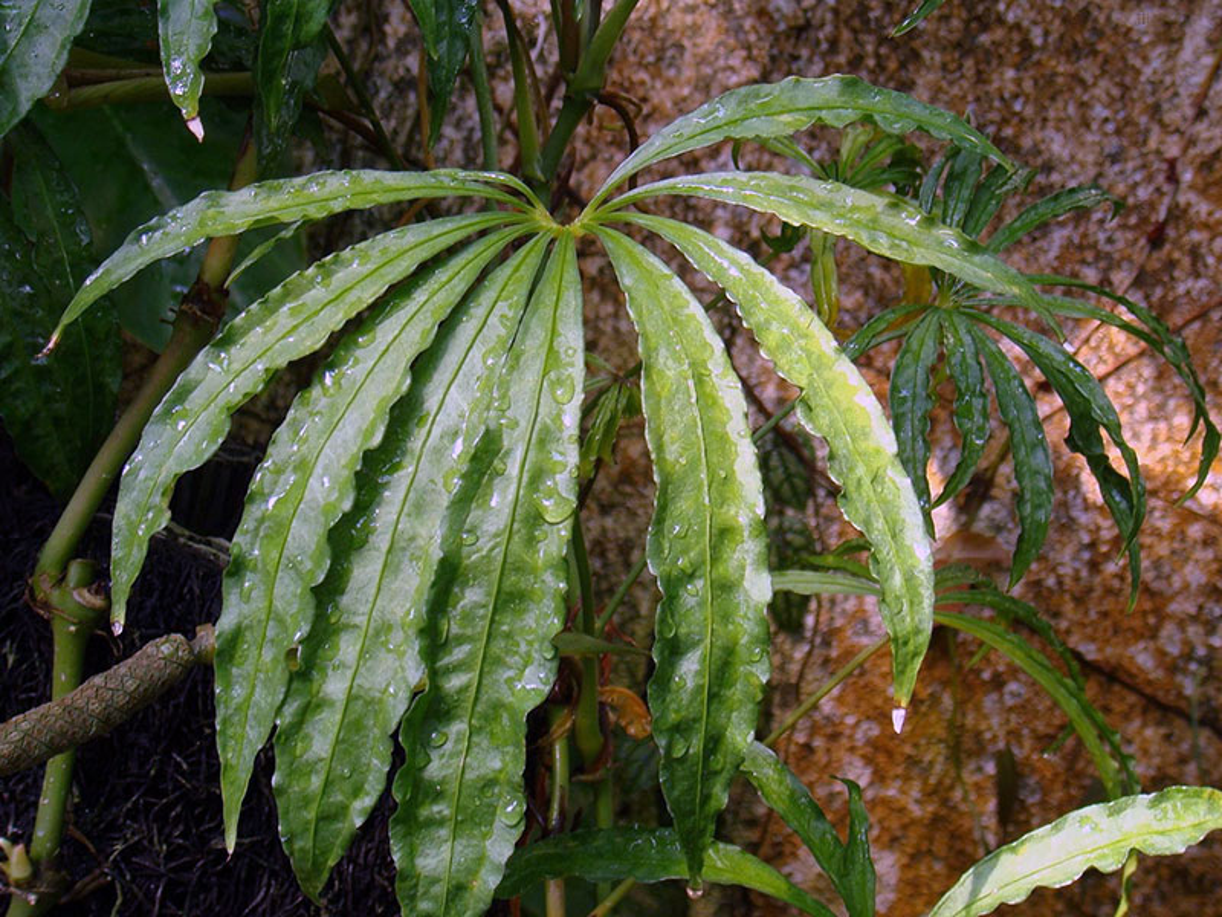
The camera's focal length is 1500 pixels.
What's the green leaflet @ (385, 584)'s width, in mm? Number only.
19
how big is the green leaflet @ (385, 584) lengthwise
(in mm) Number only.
135
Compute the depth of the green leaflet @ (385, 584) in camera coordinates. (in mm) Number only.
306
